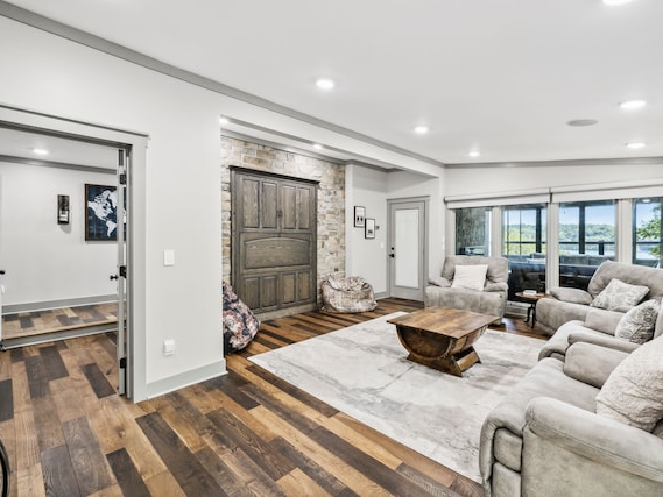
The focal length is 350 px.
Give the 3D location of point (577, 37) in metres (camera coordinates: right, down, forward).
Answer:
(1.51, -1.30, 2.14)

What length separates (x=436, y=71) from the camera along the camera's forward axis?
2689 mm

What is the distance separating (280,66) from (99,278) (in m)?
5.20

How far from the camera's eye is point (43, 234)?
5.43 metres

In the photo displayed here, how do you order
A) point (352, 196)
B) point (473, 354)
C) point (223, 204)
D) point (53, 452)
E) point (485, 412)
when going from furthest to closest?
point (352, 196) → point (223, 204) → point (473, 354) → point (485, 412) → point (53, 452)

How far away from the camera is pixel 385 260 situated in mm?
7080

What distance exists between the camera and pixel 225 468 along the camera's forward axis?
76.0 inches

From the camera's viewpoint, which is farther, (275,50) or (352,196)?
(352,196)

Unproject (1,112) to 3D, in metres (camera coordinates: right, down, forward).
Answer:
(-1.95, -0.80, 2.05)

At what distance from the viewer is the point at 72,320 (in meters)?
4.78

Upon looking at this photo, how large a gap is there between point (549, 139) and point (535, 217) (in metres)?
1.70

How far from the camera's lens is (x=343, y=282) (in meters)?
5.94

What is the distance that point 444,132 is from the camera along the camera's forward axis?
14.0ft

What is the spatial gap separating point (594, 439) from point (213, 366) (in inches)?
107

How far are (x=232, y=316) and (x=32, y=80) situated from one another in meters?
2.66

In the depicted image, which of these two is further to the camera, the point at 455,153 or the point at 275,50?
the point at 455,153

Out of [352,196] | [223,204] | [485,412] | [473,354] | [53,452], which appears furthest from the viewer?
[352,196]

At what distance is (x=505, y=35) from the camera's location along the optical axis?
216 centimetres

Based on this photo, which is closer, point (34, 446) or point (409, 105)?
point (34, 446)

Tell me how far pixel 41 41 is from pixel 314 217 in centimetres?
406

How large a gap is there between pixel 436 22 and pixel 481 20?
25 centimetres

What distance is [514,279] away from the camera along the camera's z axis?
5.78 metres

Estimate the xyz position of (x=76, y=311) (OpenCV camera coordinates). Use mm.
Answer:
(-3951, 976, 5375)
